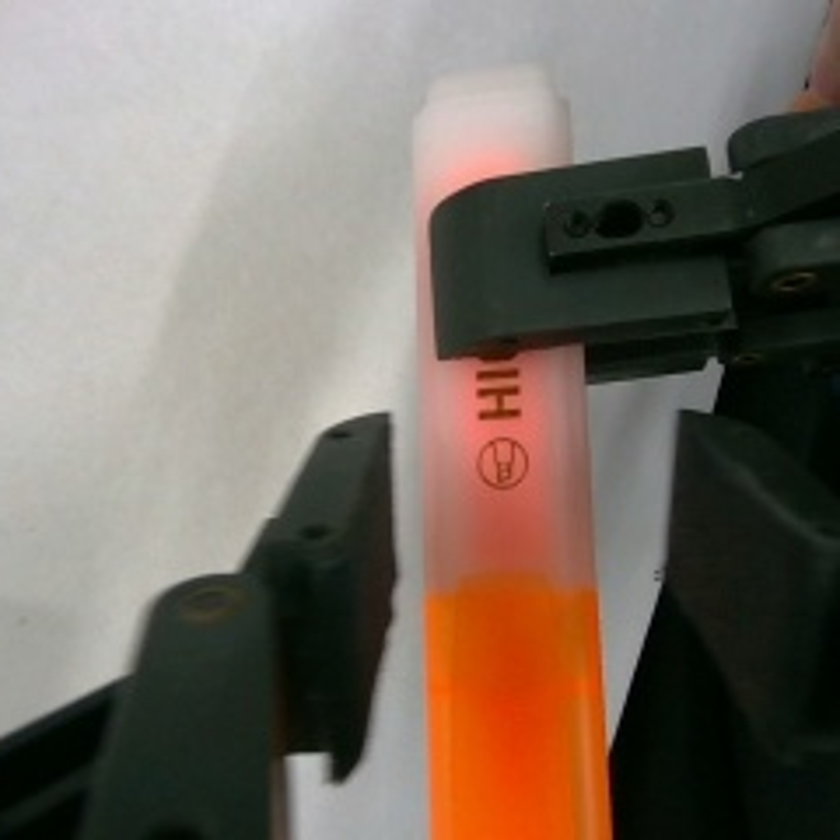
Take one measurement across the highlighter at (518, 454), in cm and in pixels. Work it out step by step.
Real size ≈ 1.9 cm
Edge pixels: (422, 459), (586, 452)
Apparent size = sqrt((586 - 422)^2 + (459 - 452)^2) = 164 px
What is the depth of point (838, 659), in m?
0.071
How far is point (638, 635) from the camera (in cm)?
19.7
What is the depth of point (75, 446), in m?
0.163
